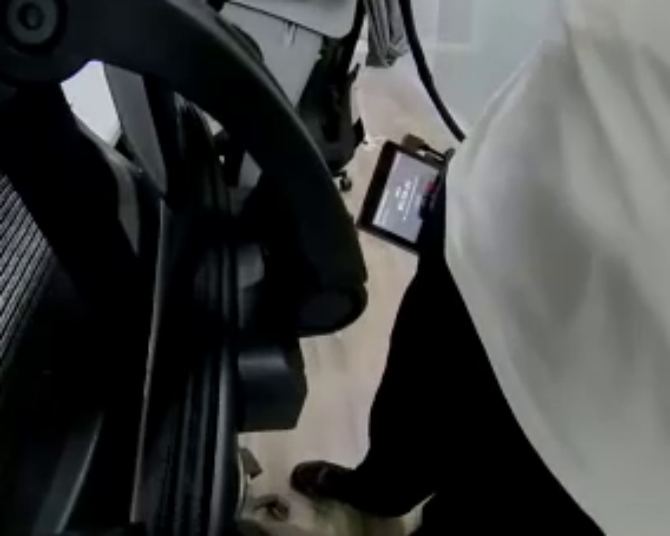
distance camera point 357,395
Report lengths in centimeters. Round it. The range from the camera to point 357,395 is 135cm.
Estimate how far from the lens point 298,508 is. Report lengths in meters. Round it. Looking through the camera, point 298,508 is about 1.03m away.
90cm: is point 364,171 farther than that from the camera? Yes.
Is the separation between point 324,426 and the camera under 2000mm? Yes.
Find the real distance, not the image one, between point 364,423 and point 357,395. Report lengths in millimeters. The actual distance between point 364,423 and point 357,395 is close to 113mm.
